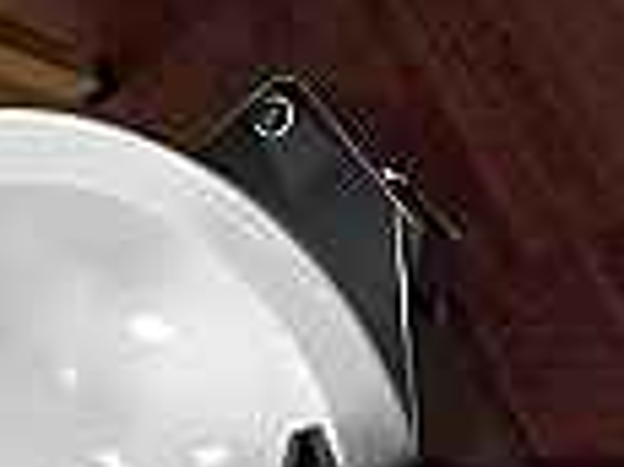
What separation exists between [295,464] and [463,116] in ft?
2.490

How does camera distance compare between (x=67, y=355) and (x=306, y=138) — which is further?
(x=306, y=138)

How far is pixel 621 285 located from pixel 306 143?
0.501 meters

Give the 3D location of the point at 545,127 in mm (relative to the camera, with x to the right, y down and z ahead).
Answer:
(348, -159, 768)

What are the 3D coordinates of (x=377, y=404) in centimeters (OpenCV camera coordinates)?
(2.1, 5.6, 16.2)

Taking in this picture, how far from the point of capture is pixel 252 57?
3.079ft

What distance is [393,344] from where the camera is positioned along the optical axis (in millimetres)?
537

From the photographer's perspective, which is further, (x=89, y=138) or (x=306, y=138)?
(x=306, y=138)

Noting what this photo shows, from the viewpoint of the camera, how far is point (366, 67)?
85.8cm

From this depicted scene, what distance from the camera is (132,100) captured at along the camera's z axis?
1.049m

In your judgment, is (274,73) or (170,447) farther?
(274,73)

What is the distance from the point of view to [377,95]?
2.797 ft

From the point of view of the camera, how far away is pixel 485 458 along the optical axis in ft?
2.614

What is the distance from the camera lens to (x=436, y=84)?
819 mm

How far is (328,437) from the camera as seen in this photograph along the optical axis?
16.1cm

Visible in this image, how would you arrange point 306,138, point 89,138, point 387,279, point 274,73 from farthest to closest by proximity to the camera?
point 274,73
point 306,138
point 387,279
point 89,138

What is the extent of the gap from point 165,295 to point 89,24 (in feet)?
3.776

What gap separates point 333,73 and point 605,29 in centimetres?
40.6

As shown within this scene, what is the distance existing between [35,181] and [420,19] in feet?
2.605

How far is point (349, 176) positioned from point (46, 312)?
438 millimetres

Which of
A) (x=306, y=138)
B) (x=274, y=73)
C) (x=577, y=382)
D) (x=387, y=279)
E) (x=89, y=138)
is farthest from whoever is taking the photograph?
(x=274, y=73)

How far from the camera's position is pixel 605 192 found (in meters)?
0.745

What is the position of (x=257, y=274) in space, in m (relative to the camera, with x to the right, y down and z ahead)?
(-0.018, 0.013, 0.160)
